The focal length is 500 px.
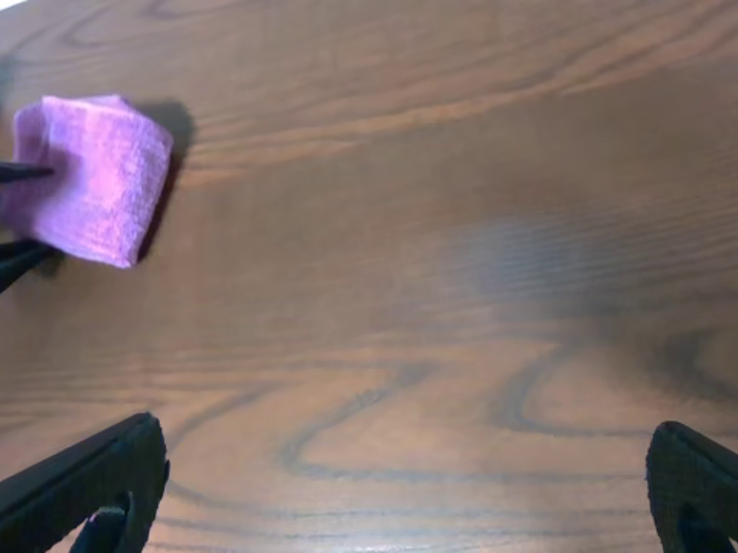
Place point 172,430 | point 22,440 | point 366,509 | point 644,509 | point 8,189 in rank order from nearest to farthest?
point 644,509, point 366,509, point 172,430, point 22,440, point 8,189

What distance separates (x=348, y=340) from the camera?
331 millimetres

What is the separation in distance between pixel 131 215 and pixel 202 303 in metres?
0.10

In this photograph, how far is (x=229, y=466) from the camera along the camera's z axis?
32.7 centimetres

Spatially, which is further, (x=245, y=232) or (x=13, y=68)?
(x=13, y=68)

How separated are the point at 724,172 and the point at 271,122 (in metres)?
0.34

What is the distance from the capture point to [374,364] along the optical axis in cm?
31.9

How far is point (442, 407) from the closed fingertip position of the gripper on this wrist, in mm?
208

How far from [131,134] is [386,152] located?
0.668 feet

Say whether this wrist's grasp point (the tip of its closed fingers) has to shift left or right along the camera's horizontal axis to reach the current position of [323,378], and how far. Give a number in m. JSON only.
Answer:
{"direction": "left", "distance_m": 0.035}

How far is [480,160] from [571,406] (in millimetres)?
175

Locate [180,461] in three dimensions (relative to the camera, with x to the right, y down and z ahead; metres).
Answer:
(-0.125, 0.123, 0.340)

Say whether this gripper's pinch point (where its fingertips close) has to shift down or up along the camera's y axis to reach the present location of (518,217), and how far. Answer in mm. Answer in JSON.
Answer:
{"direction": "up", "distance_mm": 73}

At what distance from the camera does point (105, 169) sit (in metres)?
0.41

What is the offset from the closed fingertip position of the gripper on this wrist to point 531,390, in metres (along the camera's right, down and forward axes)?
(0.087, 0.031, 0.186)

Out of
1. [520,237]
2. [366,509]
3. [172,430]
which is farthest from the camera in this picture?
[172,430]

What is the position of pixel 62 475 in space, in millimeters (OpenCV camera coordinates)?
(-43, 28, 73)

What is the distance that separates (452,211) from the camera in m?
0.34

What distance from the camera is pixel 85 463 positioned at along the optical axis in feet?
0.26

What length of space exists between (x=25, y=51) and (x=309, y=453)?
59.2cm

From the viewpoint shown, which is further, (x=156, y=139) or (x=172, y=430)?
(x=156, y=139)

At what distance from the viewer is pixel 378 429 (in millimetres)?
303

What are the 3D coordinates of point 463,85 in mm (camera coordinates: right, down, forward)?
(73, -146, 376)

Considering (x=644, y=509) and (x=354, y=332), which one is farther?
(x=354, y=332)

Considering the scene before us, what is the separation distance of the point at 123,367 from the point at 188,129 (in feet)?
0.70

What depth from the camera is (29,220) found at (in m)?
0.43

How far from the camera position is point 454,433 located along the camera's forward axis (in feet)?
0.94
